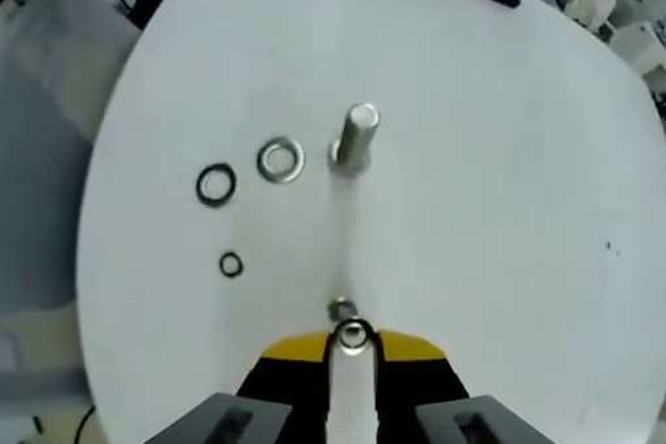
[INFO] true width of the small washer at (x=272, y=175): 3.5 centimeters
